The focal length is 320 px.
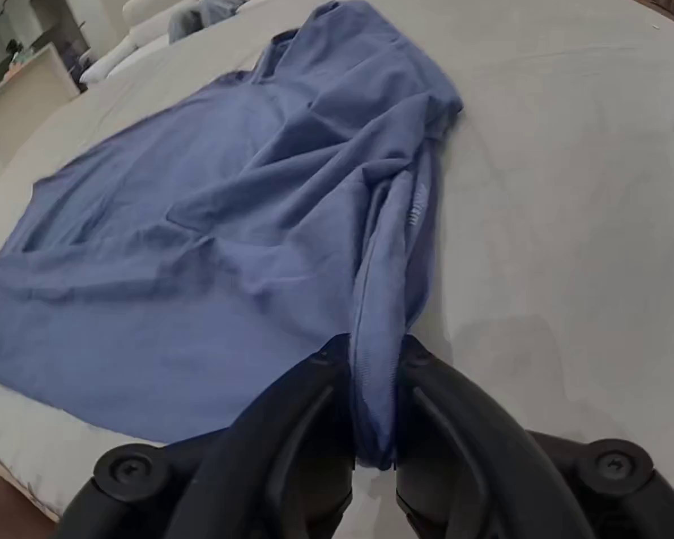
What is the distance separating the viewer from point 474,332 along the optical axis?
0.144 metres

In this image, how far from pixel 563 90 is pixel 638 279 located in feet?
0.591

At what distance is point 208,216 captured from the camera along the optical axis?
0.604 feet

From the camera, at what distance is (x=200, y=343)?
15.3 cm

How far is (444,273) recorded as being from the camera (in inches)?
6.37

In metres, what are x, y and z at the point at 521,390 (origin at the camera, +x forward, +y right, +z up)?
(0.125, 0.080, -0.058)

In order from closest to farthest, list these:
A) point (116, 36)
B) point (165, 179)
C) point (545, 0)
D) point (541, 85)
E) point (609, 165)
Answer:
point (609, 165) → point (541, 85) → point (165, 179) → point (545, 0) → point (116, 36)

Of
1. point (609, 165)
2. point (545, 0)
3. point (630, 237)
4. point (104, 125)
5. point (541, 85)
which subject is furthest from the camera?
point (104, 125)

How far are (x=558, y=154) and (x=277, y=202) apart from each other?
18.6cm

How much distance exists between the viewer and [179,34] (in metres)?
1.325

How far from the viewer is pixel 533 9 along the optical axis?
0.290 m

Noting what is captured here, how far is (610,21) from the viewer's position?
0.779ft

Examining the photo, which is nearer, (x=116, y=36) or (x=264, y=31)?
(x=264, y=31)

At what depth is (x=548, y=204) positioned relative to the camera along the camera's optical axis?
15.9 centimetres

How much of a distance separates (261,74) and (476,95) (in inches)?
9.46

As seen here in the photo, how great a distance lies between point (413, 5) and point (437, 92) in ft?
1.058

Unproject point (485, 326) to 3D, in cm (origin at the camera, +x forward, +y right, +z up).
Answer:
(14.4, 7.0, -3.0)

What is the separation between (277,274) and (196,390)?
7.0 centimetres

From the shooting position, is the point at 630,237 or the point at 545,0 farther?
the point at 545,0

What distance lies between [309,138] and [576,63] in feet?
0.910

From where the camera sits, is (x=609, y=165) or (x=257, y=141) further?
(x=257, y=141)

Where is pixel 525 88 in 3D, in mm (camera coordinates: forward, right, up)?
(210, 160, 148)

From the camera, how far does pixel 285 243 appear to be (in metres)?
0.157
